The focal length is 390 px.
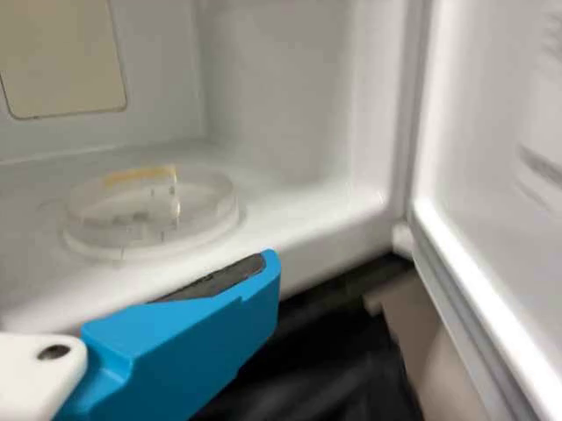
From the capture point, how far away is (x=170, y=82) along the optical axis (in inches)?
15.35

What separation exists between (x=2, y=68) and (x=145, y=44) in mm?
119

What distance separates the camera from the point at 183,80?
39.3 cm

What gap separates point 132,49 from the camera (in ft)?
1.205

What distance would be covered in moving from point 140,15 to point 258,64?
0.428ft

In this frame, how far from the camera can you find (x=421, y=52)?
0.216 m

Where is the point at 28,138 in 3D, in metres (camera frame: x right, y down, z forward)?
(-0.221, -0.063, 0.349)

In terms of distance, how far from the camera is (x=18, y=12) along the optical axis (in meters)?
0.318

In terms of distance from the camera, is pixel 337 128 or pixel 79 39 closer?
pixel 337 128

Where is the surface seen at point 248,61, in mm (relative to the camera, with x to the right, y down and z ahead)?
(-26, -122, 326)

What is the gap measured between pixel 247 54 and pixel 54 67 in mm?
168

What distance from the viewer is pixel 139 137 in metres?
0.393

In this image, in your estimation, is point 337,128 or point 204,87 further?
point 204,87

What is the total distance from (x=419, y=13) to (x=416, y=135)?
6.5cm

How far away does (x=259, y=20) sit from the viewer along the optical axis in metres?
0.306

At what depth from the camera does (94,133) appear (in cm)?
37.2

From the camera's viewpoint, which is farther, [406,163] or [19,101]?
[19,101]
